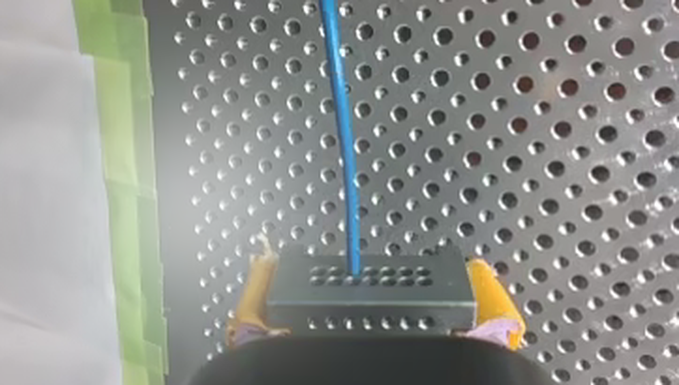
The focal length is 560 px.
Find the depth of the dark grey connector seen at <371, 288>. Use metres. 0.109
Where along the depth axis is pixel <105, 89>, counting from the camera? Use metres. 0.358
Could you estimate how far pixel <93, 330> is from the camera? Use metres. 0.450
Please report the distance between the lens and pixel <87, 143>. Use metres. 0.382
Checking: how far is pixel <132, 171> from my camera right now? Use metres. 0.374
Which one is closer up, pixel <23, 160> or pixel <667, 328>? pixel <667, 328>
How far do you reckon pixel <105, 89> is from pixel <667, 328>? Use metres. 0.347
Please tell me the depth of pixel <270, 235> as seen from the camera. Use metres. 0.351
